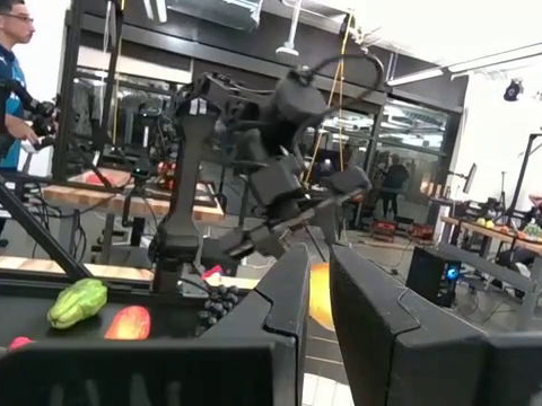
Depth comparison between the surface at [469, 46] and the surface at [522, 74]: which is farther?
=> the surface at [522, 74]
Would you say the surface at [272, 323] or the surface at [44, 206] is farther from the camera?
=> the surface at [44, 206]
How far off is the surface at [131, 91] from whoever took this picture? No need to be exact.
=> approximately 455 centimetres
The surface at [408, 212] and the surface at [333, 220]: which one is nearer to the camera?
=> the surface at [333, 220]
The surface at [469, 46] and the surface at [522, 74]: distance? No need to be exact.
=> approximately 129 centimetres
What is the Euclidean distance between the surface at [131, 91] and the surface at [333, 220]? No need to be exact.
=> approximately 470 centimetres
